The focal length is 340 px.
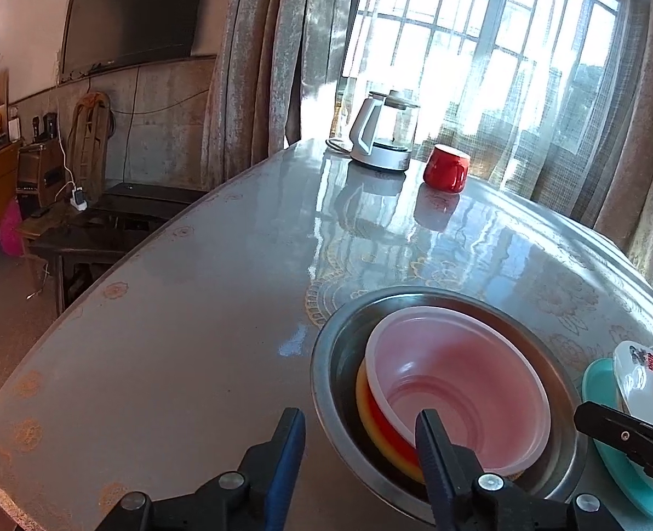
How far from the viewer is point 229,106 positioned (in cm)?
112.0

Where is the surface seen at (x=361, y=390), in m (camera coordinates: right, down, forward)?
(0.017, 0.062, 0.158)

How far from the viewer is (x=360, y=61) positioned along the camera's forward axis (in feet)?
3.296

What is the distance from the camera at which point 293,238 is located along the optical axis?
38.3 cm

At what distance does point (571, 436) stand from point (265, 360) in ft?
0.689

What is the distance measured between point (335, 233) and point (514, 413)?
0.292 meters

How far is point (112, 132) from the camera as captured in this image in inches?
53.05

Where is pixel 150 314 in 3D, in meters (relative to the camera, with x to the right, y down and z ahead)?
(-0.147, 0.034, 0.250)

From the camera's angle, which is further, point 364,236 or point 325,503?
point 364,236

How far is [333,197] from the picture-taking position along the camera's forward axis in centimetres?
51.5

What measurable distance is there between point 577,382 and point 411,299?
0.670 feet

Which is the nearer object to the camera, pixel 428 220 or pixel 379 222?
pixel 379 222

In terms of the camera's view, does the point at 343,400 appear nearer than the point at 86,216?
Yes

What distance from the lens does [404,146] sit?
0.702 m

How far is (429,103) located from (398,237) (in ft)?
2.839

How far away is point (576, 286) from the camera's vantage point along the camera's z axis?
1.401 feet

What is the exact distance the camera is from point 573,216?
1.007 meters

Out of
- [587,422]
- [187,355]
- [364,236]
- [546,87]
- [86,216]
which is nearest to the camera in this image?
[587,422]

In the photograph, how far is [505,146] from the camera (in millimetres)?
993

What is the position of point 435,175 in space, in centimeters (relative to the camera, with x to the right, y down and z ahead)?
(21.4, -18.9, 64.6)

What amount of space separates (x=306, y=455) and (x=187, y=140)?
1.467 meters

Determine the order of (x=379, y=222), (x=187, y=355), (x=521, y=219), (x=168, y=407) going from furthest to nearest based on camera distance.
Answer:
(x=521, y=219) → (x=379, y=222) → (x=187, y=355) → (x=168, y=407)
